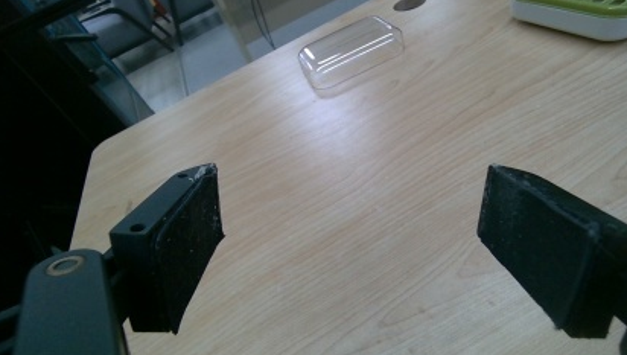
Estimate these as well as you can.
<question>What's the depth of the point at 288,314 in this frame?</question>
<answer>Roughly 22.4cm</answer>
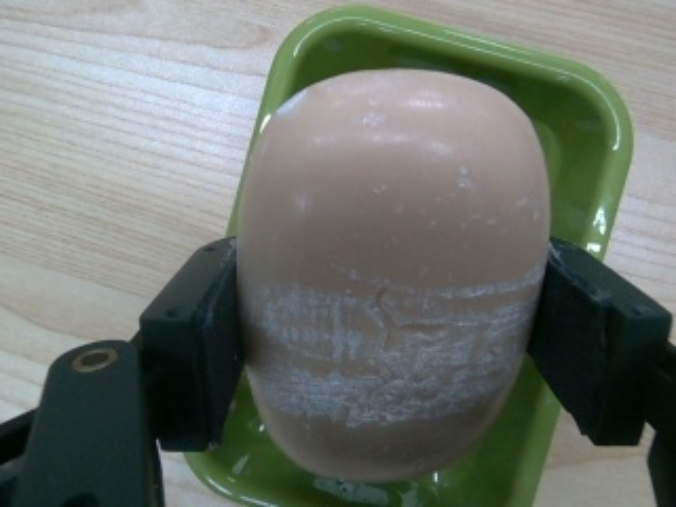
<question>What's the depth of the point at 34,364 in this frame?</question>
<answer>Roughly 15.8cm</answer>
